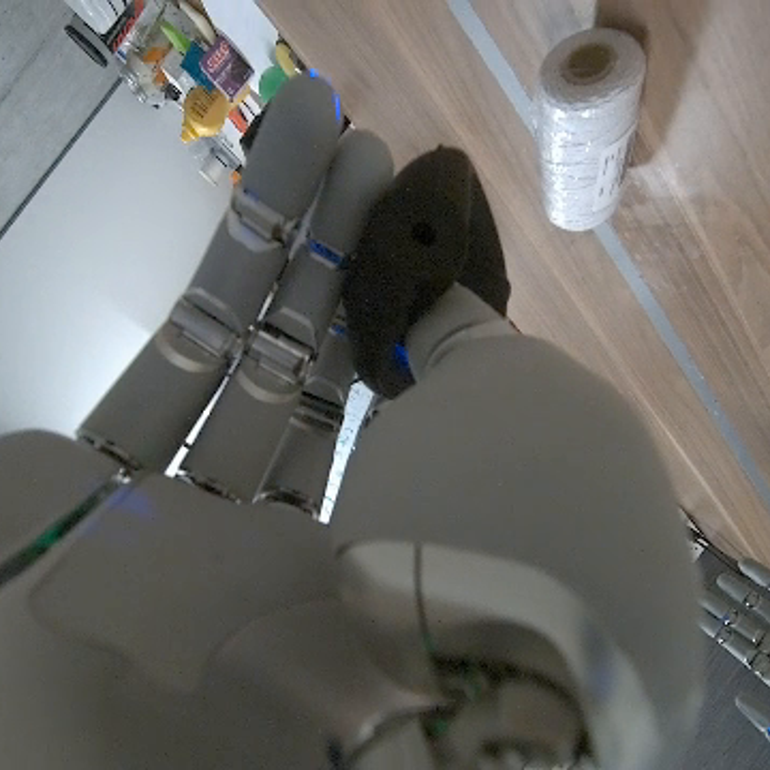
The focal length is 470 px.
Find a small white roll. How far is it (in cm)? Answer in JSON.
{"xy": [589, 97], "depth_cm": 23.0}
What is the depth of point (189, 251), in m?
2.100
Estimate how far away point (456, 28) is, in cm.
31.5
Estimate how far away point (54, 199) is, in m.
1.890
